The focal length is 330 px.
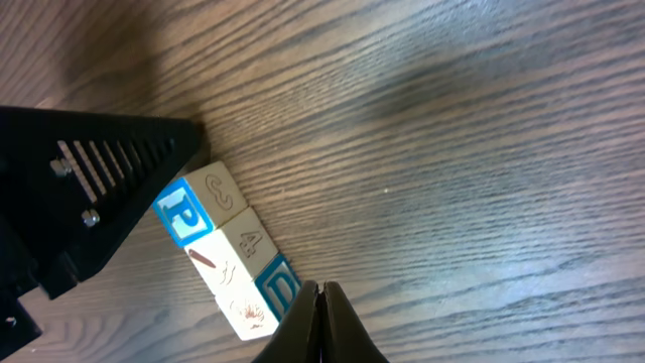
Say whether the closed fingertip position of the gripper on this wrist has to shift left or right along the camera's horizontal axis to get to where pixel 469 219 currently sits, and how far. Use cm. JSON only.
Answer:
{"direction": "right", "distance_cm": 6.5}

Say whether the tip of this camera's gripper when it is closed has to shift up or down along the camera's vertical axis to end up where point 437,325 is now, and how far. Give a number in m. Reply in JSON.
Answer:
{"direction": "down", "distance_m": 0.038}

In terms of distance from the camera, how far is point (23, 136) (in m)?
0.109

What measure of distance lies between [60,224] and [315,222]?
0.106 meters

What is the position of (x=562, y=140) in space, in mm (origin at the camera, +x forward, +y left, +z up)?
(120, -90, 15)

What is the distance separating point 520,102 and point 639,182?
0.050m

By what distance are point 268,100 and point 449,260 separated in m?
0.114

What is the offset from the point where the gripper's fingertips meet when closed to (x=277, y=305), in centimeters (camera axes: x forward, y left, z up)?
(7.0, 2.1, -2.8)

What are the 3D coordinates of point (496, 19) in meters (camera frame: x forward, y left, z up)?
(0.116, -0.063, 0.057)

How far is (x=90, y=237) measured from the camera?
12.4 cm

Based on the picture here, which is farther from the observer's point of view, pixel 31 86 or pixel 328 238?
pixel 31 86

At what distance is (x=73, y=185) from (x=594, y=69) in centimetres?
19.2

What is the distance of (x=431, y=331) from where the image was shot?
0.165m

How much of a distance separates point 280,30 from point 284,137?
4.8 cm

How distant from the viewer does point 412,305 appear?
165mm

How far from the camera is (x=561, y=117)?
11.8 cm

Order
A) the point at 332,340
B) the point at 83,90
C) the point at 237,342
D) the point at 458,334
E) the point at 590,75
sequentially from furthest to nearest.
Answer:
the point at 237,342 → the point at 83,90 → the point at 458,334 → the point at 590,75 → the point at 332,340

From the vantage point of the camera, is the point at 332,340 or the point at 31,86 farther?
the point at 31,86

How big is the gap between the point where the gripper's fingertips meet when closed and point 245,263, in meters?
0.074

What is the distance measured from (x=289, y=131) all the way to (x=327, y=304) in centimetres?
9.9

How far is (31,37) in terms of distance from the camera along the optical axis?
20.3 centimetres

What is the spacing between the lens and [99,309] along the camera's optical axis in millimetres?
273

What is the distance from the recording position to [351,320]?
0.225 ft

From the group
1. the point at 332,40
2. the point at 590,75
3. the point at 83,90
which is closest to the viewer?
the point at 590,75

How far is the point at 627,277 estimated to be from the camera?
127mm

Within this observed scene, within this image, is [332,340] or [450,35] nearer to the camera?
[332,340]

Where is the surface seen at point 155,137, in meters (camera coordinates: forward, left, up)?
(0.153, 0.077, 0.020)
